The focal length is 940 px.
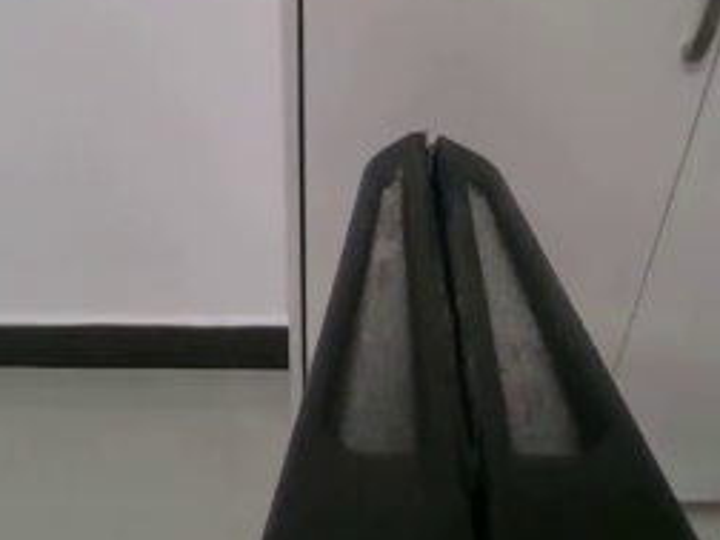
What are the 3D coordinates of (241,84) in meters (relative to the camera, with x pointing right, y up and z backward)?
(-0.111, 0.173, -0.867)

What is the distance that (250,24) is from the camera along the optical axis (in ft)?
2.70

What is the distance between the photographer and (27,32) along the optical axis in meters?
0.82

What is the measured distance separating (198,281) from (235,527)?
26.5cm

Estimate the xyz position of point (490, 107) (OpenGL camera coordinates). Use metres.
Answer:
(0.076, 0.096, -0.551)

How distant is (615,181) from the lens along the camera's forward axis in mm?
604

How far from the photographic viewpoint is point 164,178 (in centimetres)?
94.4

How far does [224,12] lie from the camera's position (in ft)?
2.66

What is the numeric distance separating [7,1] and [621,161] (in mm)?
541

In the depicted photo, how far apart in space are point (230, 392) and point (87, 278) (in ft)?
0.70

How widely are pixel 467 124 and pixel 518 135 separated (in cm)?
3.4

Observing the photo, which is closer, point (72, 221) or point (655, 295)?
point (655, 295)

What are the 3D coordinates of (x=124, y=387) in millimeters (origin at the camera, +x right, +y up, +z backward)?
(-278, -137, -1116)

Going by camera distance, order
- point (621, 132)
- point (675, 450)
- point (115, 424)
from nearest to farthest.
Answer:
point (621, 132) → point (675, 450) → point (115, 424)

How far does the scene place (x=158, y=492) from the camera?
1026 millimetres

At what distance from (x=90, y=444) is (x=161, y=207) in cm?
29.1

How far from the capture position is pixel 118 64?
33.28 inches

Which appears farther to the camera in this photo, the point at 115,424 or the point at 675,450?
the point at 115,424

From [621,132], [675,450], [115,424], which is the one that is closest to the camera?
[621,132]

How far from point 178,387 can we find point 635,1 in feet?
2.52

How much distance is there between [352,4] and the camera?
494 millimetres

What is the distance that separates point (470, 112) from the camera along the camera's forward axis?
1.814 ft
